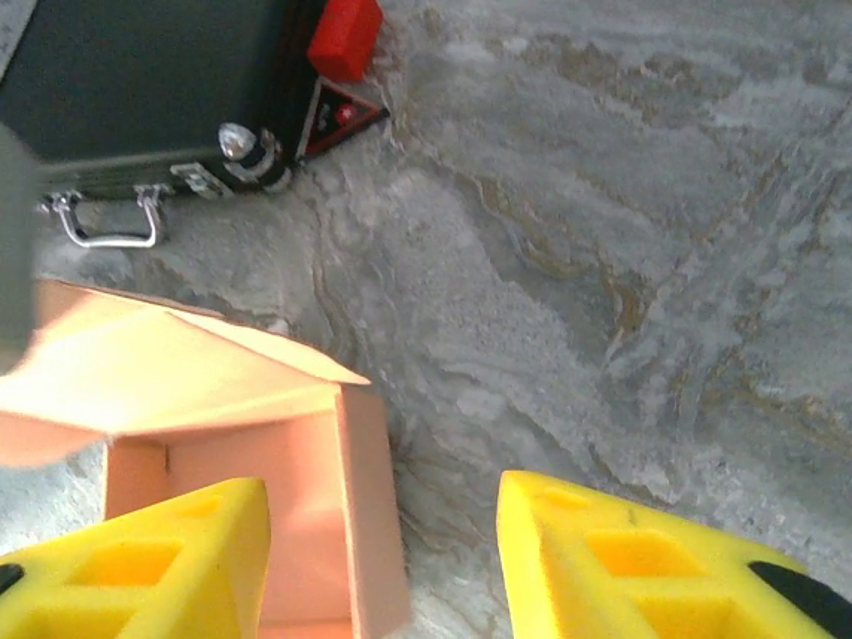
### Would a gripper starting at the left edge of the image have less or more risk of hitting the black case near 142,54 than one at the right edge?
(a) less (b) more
(b) more

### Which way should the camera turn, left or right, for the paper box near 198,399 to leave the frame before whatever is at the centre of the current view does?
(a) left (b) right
(b) right

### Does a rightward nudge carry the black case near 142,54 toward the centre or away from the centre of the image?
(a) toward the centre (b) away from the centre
(a) toward the centre

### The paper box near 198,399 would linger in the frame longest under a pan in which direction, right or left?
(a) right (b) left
(b) left

